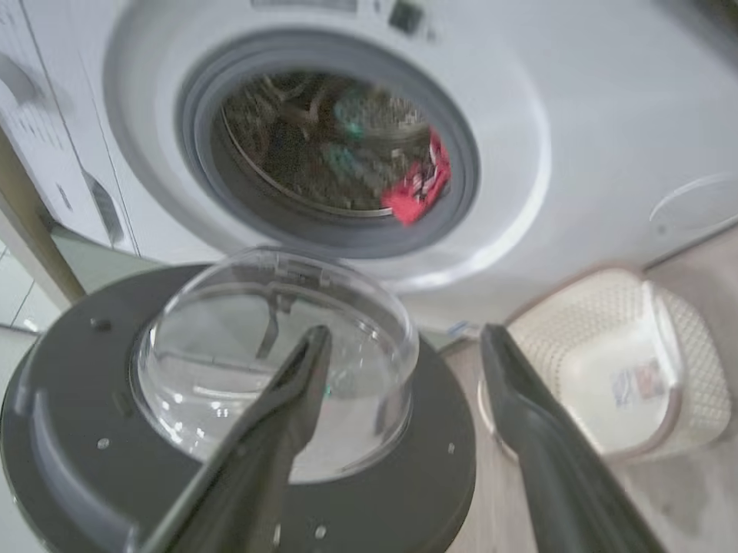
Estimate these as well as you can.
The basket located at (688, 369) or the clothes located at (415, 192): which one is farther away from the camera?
The clothes

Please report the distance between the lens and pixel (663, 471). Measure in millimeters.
Approx. 448 millimeters

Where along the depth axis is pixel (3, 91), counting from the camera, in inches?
Approx. 15.5 inches

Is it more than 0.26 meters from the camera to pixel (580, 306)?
Yes

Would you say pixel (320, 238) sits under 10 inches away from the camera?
No

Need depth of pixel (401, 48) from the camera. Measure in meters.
Approx. 0.337 meters

